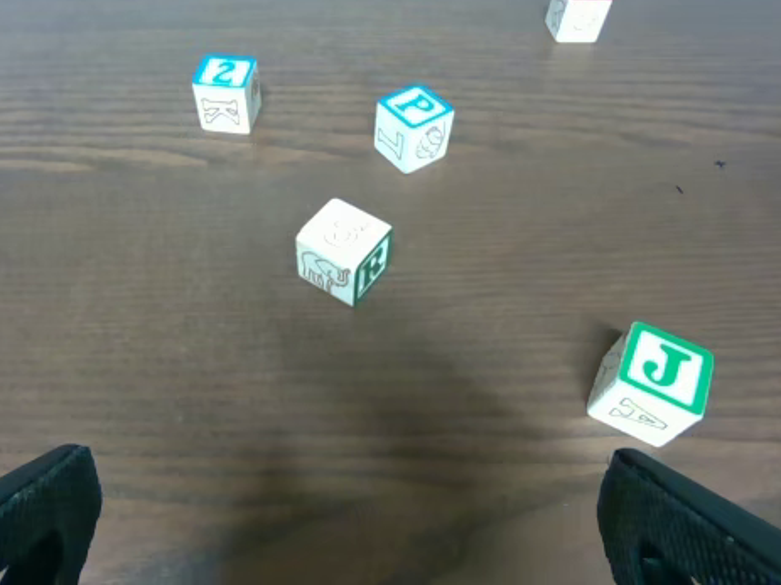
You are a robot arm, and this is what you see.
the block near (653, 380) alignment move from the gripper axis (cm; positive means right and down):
[11.0, 4.4]
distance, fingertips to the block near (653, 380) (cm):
14.8
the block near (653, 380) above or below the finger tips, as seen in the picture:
above
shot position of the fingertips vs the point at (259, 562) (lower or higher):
higher
